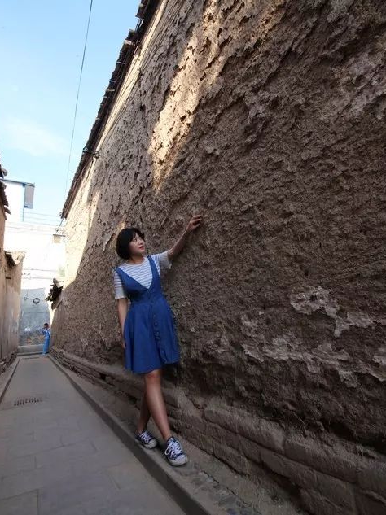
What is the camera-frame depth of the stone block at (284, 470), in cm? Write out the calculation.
Opposite edges: (259, 453), (315, 482)
True span across the view ≈ 29.9 cm
Span in pixels = √((315 − 259)² + (482 − 453)²) = 63 px
Focal length ≈ 330 px
Distance = focal length × true span ÷ span in pixels = 330 × 29.9 ÷ 63 = 156.6 cm
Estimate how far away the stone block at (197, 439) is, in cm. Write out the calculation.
Opposite edges: (183, 432), (213, 453)
True span across the view ≈ 24.5 cm
Span in pixels = √((213 − 183)² + (453 − 432)²) = 37 px
Distance = focal length × true span ÷ span in pixels = 330 × 24.5 ÷ 37 = 218.5 cm
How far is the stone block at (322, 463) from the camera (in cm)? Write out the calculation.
Opposite edges: (284, 445), (356, 470)
True span across the view ≈ 33.2 cm
Span in pixels = √((356 − 284)² + (470 − 445)²) = 76 px
Distance = focal length × true span ÷ span in pixels = 330 × 33.2 ÷ 76 = 144.2 cm
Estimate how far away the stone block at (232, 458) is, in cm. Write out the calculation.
Opposite edges: (214, 445), (250, 470)
True span across the view ≈ 25.7 cm
Span in pixels = √((250 − 214)² + (470 − 445)²) = 44 px
Distance = focal length × true span ÷ span in pixels = 330 × 25.7 ÷ 44 = 192.8 cm
